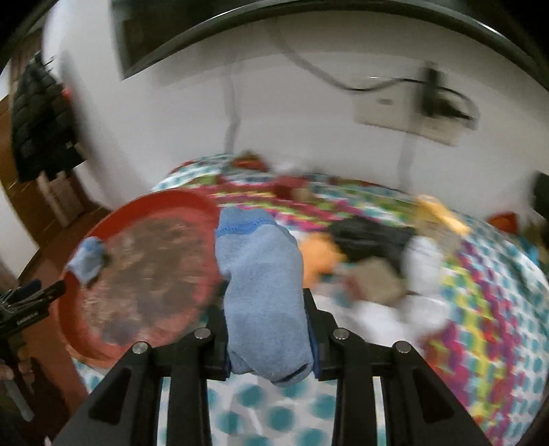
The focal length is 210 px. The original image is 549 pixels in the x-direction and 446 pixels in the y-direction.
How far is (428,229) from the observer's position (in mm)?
232

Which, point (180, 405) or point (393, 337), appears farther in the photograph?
point (393, 337)

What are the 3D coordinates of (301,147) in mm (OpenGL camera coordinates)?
(60, 172, -377)

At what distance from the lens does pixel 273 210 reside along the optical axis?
33.0cm

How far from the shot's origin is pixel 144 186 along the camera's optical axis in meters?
0.823

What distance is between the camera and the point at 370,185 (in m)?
0.345

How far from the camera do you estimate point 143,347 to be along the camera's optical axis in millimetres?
63

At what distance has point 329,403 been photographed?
0.135 meters

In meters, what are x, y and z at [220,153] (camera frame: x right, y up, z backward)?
(-0.125, 0.208, -0.487)

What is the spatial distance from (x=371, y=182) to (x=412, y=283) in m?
0.237

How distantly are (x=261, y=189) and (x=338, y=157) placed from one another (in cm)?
15.4

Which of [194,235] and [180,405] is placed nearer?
[180,405]

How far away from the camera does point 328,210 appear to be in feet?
1.030

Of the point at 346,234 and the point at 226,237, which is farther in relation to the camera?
the point at 346,234

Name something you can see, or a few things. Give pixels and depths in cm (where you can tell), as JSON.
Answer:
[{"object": "orange toy", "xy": [319, 257], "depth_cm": 20.7}, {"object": "tray", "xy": [86, 343]}]

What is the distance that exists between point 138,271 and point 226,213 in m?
0.236

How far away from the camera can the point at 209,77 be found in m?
0.344

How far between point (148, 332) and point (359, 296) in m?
0.230
